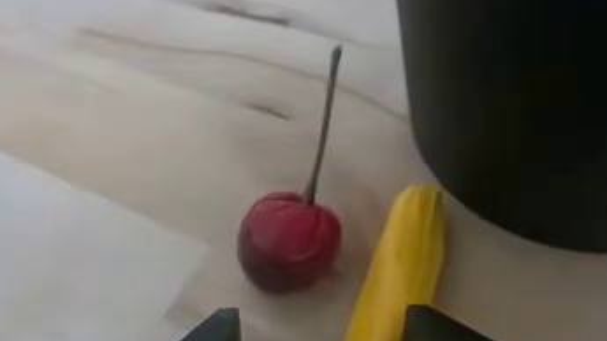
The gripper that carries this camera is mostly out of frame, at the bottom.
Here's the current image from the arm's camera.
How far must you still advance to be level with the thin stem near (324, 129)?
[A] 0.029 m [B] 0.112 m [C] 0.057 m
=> C
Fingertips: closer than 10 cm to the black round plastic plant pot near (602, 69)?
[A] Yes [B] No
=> A
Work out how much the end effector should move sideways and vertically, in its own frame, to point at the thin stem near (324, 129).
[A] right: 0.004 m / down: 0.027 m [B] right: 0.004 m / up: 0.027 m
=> B
